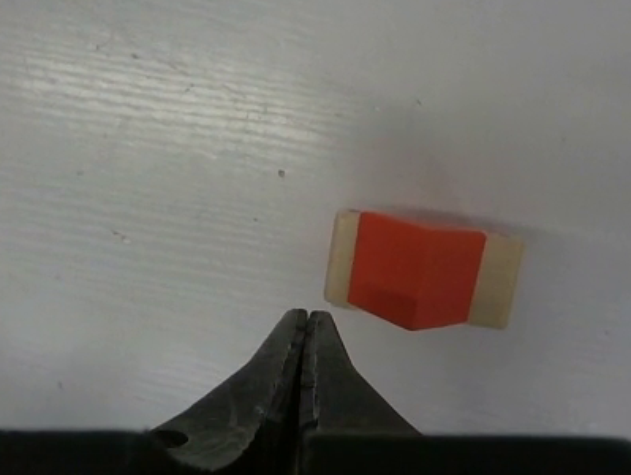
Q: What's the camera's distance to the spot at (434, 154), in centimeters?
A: 26.2 cm.
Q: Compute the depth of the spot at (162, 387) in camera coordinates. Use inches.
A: 11.2 in.
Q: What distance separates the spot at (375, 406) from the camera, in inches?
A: 3.5 in.
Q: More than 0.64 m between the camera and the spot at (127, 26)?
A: No.
